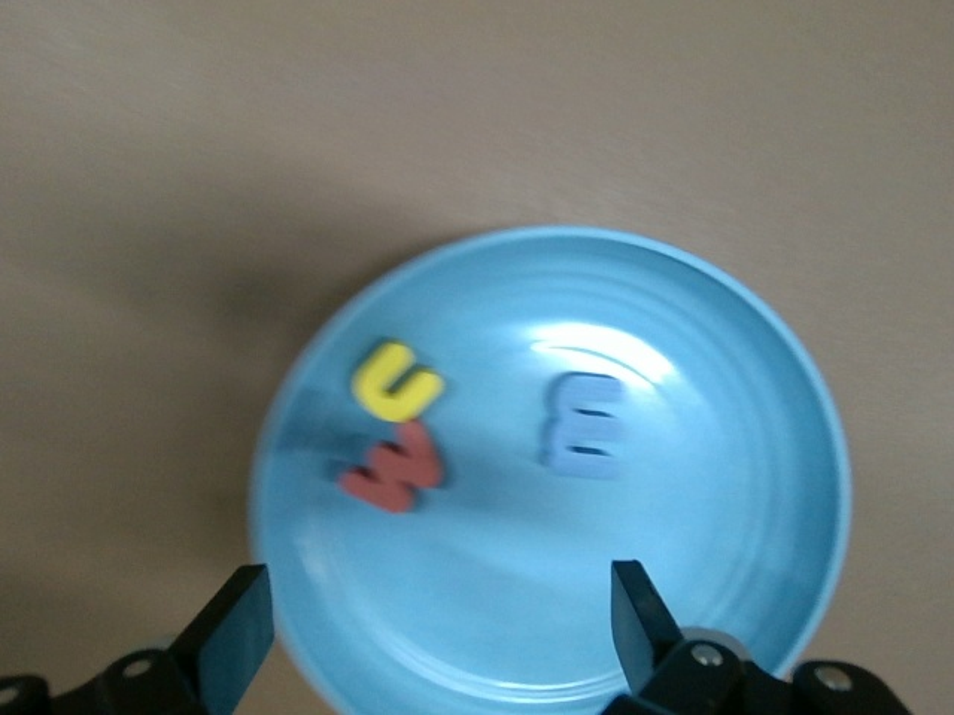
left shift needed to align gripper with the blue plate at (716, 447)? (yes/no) no
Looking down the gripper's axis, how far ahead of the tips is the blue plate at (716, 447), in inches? 1.8
